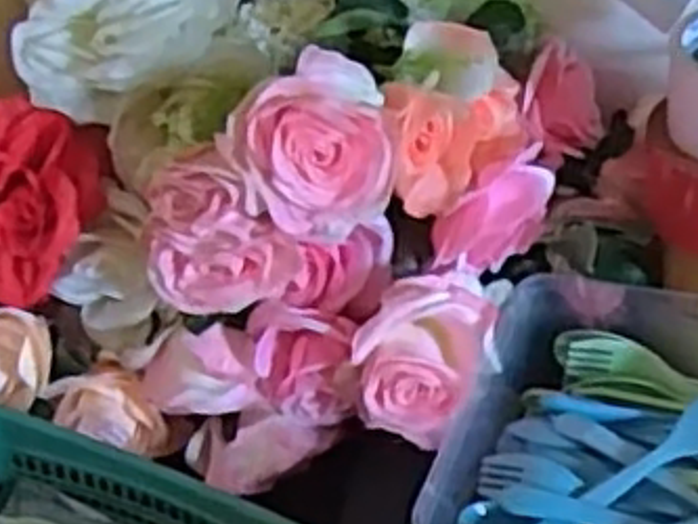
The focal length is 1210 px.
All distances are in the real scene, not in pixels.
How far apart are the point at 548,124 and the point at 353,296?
0.146m

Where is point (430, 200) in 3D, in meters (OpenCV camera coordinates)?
(0.043, -0.032, 0.628)

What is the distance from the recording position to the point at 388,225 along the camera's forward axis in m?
0.653

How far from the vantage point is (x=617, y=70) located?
718 millimetres

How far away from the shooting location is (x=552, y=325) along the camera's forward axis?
0.687 metres

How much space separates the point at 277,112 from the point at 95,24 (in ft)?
0.431

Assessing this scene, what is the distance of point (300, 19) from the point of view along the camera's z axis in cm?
71.7

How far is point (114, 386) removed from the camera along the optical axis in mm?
684

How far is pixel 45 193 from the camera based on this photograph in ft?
2.166

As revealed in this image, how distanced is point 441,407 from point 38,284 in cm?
23.4

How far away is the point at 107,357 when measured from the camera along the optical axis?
68.3 centimetres

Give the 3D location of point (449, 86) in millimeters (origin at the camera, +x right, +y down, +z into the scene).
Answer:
(51, -88, 618)

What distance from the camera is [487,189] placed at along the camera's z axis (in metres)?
0.631

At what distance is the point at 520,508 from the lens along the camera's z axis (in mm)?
581

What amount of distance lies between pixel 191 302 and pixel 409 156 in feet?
0.440

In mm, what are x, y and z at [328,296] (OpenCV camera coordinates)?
(-11, 19, 654)
